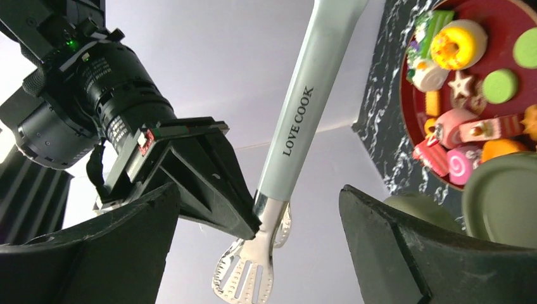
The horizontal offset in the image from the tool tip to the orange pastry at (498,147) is 32 cm to the right.
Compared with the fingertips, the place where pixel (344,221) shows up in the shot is lower.
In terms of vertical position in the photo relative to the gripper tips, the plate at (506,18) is further up.
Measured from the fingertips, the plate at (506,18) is 42 cm away.
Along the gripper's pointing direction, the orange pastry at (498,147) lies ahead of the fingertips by 16 cm.
